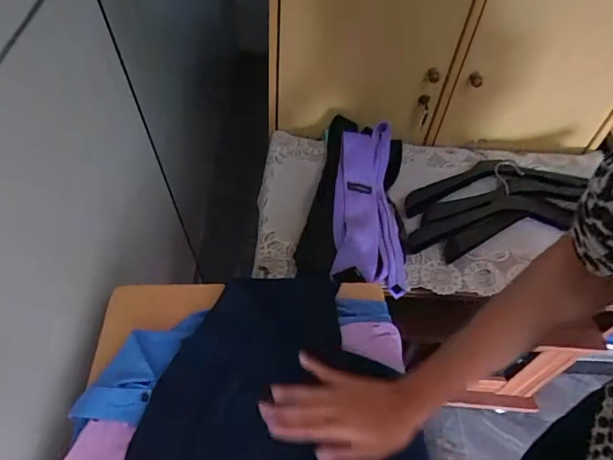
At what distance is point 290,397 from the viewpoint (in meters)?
0.51

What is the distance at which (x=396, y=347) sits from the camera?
60.2 cm

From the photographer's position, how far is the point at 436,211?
876 mm

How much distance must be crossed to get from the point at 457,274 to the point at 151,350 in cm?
53.3

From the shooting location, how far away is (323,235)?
782mm

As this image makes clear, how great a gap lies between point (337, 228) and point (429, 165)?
314mm

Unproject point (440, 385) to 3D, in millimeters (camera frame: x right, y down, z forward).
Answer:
(135, 159, 475)

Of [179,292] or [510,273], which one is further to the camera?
[510,273]

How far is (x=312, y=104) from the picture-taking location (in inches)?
36.09

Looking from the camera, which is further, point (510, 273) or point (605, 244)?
point (510, 273)

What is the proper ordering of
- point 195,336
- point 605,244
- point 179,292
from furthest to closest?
point 179,292 → point 195,336 → point 605,244

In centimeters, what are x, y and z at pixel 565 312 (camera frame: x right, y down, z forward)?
(23.8, 7.7, 43.9)

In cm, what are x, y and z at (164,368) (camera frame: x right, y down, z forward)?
(-18.0, 17.5, 56.1)

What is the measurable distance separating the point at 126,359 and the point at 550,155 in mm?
965

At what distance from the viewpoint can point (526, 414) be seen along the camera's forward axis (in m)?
1.27

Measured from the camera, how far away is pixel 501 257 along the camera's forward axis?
2.763 feet

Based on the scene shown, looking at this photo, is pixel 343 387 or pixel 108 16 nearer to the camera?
pixel 343 387

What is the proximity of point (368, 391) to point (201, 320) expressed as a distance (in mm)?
235

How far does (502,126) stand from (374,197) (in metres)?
0.37

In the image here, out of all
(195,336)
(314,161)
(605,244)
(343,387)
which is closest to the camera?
(605,244)

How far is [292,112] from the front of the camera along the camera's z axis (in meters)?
0.94

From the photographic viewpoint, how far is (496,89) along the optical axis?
0.94 metres

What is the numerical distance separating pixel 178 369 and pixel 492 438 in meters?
1.02
